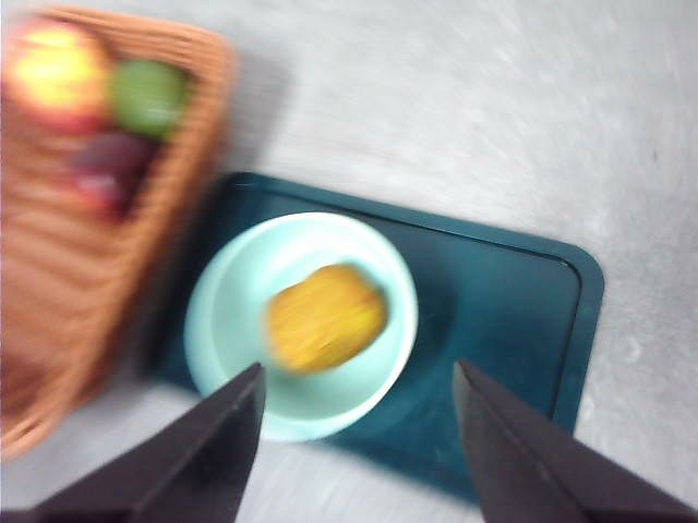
Question: For the longest reach from an image edge to the green fruit seen at (148, 87), should the arm enter from the left or right edge?
Answer: right

Question: Seen from the camera, would moving rightward make the gripper's sideways miss of the green fruit seen at (148, 87) worse?
Answer: yes

Question: Turning the image 90 degrees counterclockwise, in which half would the dark rectangular tray seen at (509, 300) land, top or bottom?
Answer: top

